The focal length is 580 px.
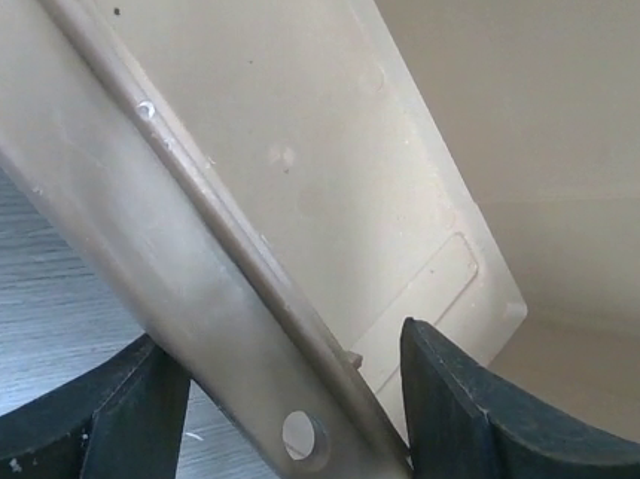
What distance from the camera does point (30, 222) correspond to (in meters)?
0.239

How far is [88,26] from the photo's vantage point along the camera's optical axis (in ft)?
0.302

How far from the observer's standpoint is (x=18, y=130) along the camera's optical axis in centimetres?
8.9

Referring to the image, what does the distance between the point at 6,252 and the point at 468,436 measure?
0.696ft

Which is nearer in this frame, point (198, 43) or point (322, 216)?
point (198, 43)

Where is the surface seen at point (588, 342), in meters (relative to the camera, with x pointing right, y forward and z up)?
(0.165, 0.360, -0.064)

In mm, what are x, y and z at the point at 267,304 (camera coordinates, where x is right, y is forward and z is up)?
(-10, 112, -12)

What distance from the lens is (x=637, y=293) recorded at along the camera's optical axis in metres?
0.330

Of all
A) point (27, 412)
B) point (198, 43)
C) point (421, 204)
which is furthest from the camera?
point (421, 204)

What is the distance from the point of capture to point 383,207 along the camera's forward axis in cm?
33.9

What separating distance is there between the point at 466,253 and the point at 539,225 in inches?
1.86

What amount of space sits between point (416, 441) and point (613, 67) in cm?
20.8

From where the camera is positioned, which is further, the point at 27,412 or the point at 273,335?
the point at 273,335

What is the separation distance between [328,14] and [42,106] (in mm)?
241

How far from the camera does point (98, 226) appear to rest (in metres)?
0.096

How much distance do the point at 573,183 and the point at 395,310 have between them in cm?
12.0

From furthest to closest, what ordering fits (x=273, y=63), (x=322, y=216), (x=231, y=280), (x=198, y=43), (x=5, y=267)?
(x=322, y=216)
(x=273, y=63)
(x=198, y=43)
(x=5, y=267)
(x=231, y=280)

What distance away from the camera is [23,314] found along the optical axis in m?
0.238

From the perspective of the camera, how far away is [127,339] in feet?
0.865

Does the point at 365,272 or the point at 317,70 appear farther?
the point at 365,272

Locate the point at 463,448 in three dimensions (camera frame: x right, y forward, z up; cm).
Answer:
(2.2, 8.9, -3.2)

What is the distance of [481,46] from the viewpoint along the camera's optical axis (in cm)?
30.0

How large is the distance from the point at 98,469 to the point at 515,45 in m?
0.273
